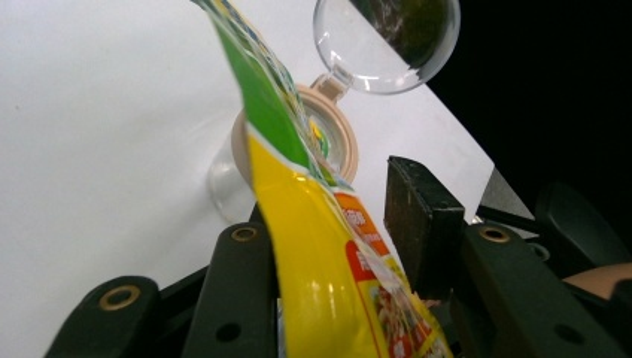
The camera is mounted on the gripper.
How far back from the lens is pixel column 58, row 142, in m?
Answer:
Looks like 0.214 meters.
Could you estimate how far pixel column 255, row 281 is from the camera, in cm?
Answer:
I'd say 6.0 centimeters.
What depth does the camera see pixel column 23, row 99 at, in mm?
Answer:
Roughly 213 millimeters.
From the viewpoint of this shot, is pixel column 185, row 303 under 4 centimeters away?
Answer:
No
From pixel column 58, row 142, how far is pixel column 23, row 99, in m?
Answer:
Best guess: 0.036 meters.
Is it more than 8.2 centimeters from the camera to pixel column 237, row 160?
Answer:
Yes
